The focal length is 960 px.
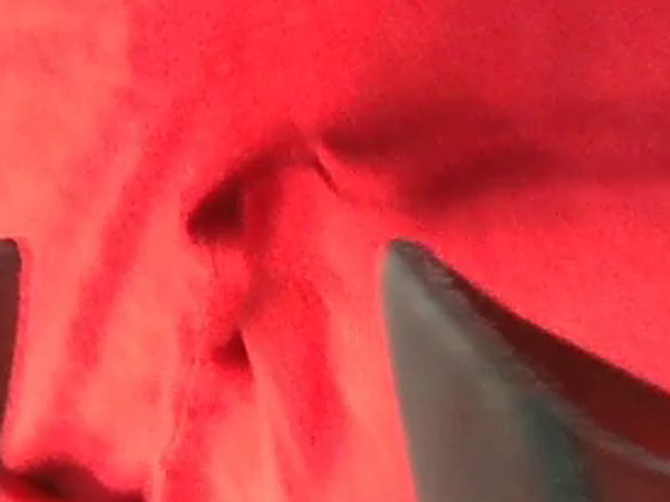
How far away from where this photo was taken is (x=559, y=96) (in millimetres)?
150

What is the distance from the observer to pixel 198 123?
17.6cm

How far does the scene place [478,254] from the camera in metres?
0.17

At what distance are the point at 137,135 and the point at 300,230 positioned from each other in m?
0.04

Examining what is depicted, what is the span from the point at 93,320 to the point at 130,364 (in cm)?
1.3

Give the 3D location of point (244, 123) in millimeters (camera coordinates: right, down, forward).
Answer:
(-16, -23, 172)

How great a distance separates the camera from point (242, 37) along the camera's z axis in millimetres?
163

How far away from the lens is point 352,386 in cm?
19.6

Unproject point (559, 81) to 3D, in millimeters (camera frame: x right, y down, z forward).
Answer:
(34, -26, 149)

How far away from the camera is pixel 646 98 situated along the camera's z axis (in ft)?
0.48

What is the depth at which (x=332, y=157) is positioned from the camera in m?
0.17

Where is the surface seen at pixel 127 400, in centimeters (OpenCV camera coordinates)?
(-4.9, 3.5, 22.4)

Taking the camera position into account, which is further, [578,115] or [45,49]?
[45,49]

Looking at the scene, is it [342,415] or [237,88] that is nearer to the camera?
[237,88]

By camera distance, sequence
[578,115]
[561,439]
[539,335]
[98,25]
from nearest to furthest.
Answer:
[561,439], [539,335], [578,115], [98,25]

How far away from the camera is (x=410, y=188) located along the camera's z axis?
0.17 metres

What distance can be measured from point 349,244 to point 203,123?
0.04 meters

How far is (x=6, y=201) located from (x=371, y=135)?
9.2 centimetres

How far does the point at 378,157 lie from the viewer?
0.547ft

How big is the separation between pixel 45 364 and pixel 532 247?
125 millimetres

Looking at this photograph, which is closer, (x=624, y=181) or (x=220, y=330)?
(x=624, y=181)

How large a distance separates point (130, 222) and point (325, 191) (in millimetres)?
46

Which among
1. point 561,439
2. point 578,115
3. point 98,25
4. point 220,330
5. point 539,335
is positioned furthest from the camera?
point 220,330
